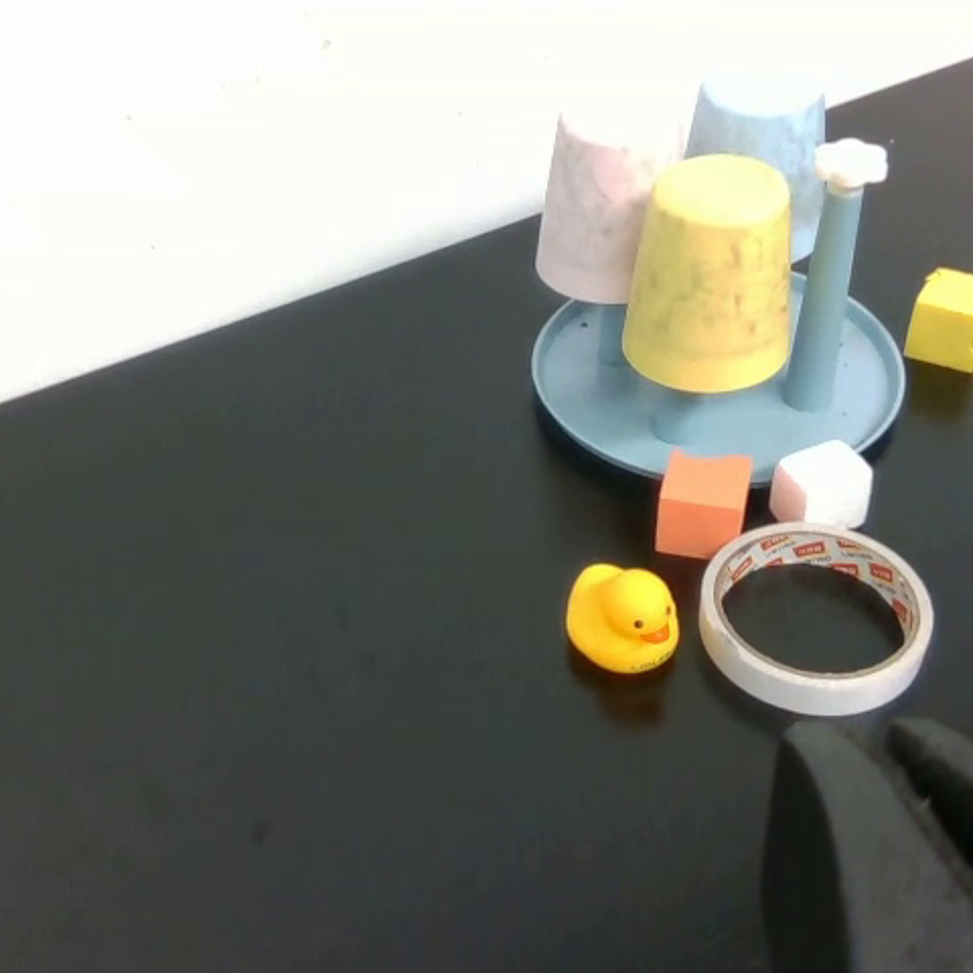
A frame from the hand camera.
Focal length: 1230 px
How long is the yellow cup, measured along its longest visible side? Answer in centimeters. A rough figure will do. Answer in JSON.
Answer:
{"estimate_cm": 11}
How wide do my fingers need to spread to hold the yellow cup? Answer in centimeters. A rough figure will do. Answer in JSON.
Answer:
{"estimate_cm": 7}
